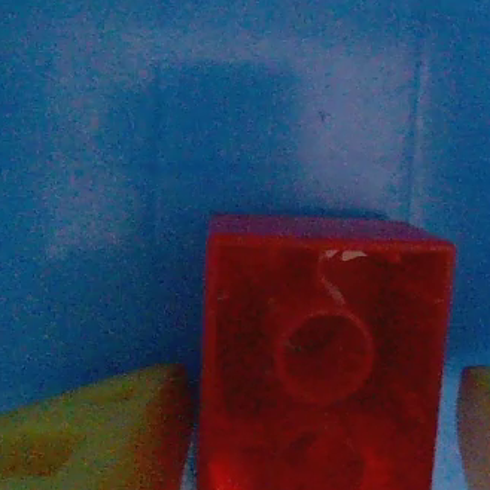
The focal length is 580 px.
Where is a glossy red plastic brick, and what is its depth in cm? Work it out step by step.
Location: (328, 312)
Endpoints: (203, 377), (440, 388)
Span in pixels = √((440 − 203)² + (388 − 377)²) = 237 px
Real span ≈ 3.0 cm
Distance from the camera = focal length × real span / span in pixels = 580 × 3.0 / 237 = 7.3 cm
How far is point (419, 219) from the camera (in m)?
0.097
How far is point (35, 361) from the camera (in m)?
0.090
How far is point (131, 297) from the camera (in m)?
0.091
